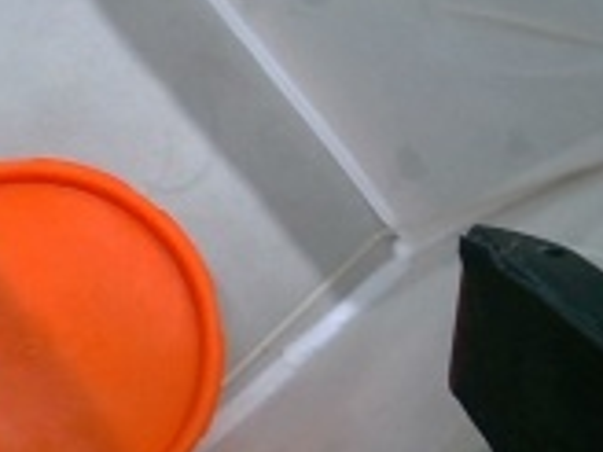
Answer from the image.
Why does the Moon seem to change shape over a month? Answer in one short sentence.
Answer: We see different amounts of its sunlit side as it orbits Earth.
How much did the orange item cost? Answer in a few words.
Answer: Can't tell from the photo.
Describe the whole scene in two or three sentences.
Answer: A bright orange round item with a raised rim is partly visible on the left, resting on a pale grey surface. Light-coloured edges meet at a corner near the middle, and a shadowed band runs along one of them. A dark, blocky shape, probably part of the gripper, comes in from the right.
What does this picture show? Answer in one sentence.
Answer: It shows part of a round orange object with a raised rim on a pale surface, with a dark, angular object at the right edge.
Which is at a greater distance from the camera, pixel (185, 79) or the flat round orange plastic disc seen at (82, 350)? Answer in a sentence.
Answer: Pixel (185, 79), it's more distant.
